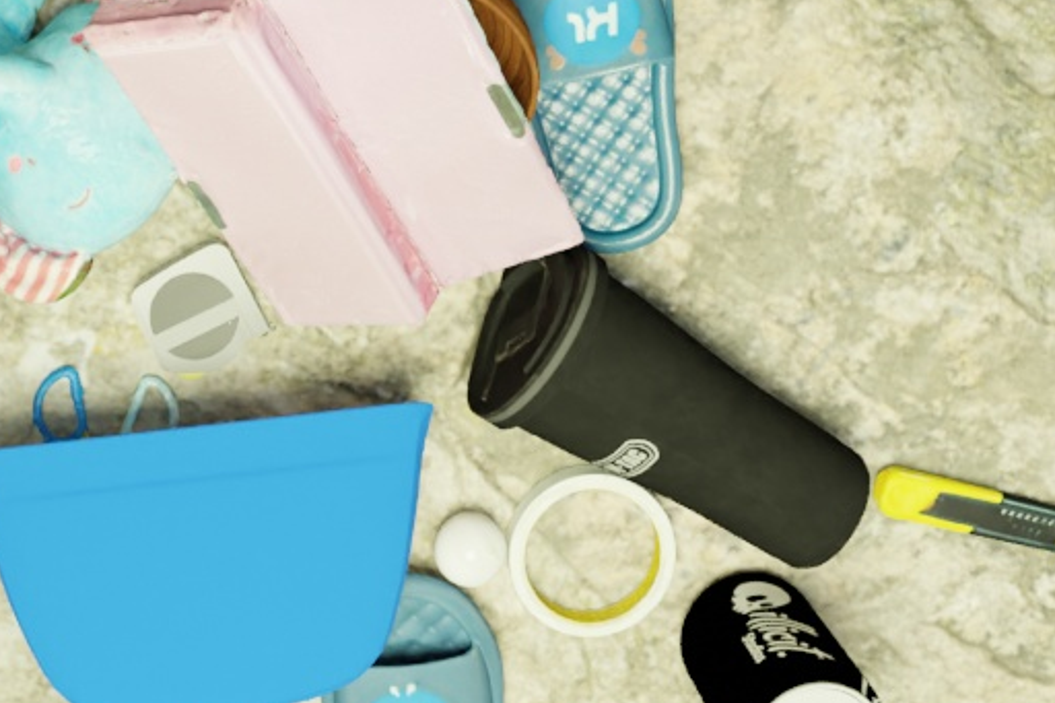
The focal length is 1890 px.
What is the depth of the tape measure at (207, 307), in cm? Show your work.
Edge pixels: (148, 345), (251, 288)
Real size parallel to the image plane ≈ 6.4 cm
Size in the image = √((251 − 148)² + (345 − 288)²) = 118 px
Distance = focal length × real size ÷ size in the image = 1890 × 6.4 ÷ 118 = 102.5 cm
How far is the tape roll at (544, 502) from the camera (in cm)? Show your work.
Edge pixels: (590, 466), (590, 638)
Real size parallel to the image plane ≈ 9.6 cm
Size in the image = 638 − 466 = 172 px
Distance = focal length × real size ÷ size in the image = 1890 × 9.6 ÷ 172 = 105.5 cm
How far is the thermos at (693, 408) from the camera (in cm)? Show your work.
Edge pixels: (482, 316), (868, 499)
Real size parallel to the image plane ≈ 22.9 cm
Size in the image = √((868 − 482)² + (499 − 316)²) = 427 px
Distance = focal length × real size ÷ size in the image = 1890 × 22.9 ÷ 427 = 101.4 cm
